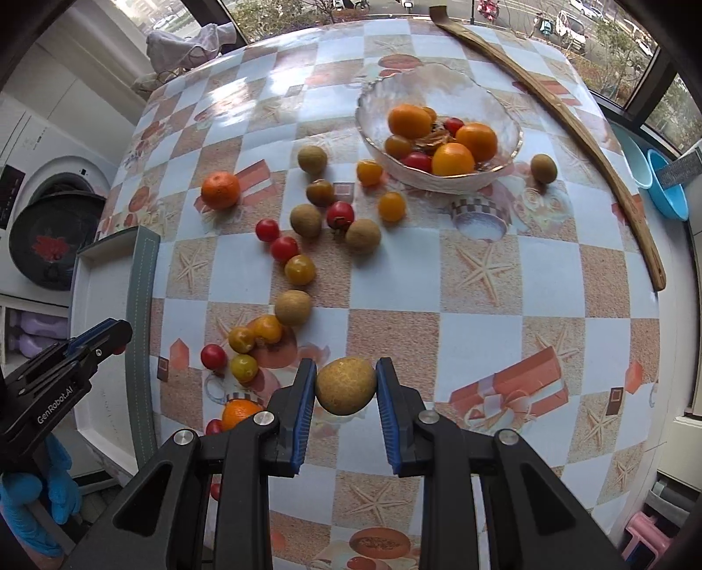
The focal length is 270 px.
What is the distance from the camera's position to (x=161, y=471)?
0.047 m

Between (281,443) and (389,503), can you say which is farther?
(389,503)

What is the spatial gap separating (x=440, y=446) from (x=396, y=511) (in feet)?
0.557

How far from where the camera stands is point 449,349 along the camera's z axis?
0.179 metres

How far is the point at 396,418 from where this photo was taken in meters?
0.074

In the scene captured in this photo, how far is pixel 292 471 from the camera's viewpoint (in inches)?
2.38

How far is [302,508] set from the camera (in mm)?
180

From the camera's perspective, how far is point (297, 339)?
204 millimetres

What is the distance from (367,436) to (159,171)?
0.409 metres

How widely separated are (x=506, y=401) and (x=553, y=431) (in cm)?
5.9

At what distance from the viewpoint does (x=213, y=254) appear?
234 millimetres

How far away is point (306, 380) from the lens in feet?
0.317

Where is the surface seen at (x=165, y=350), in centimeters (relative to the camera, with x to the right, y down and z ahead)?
(-18.6, 5.3, 23.3)

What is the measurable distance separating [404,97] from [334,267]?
17.0 cm

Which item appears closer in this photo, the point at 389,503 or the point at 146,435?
the point at 389,503

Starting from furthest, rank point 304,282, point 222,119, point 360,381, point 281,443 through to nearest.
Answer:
point 222,119, point 304,282, point 360,381, point 281,443

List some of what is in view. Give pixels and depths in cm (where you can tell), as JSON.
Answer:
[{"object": "tangerine", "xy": [220, 190], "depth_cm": 21.0}, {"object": "glass bowl", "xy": [505, 162]}, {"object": "tan longan", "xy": [345, 386], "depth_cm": 10.0}, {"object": "curved wooden stick", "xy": [614, 184]}, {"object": "blue basin", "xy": [668, 202]}]

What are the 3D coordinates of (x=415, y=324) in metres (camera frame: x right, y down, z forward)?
(0.051, 0.018, 0.187)
